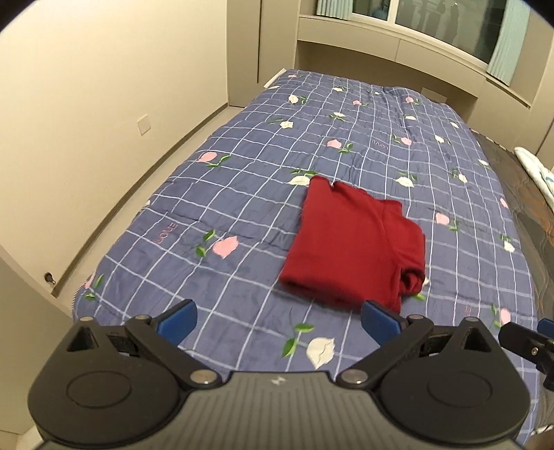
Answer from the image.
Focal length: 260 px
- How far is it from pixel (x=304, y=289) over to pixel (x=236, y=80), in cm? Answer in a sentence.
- From pixel (x=304, y=289) to pixel (x=236, y=80) it is 200.1 cm.
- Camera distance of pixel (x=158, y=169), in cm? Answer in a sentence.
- The camera sees pixel (x=158, y=169) at a depth of 142.9 cm.
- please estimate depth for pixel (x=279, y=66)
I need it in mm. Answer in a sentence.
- The estimated depth of pixel (x=279, y=66) from the camera is 1607 mm.
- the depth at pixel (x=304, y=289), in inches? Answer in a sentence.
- Along the camera's viewing axis, pixel (x=304, y=289) is 15.3 in out.
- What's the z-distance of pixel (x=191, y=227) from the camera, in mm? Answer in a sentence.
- The camera sees pixel (x=191, y=227) at a depth of 474 mm.
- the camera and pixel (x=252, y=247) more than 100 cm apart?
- No
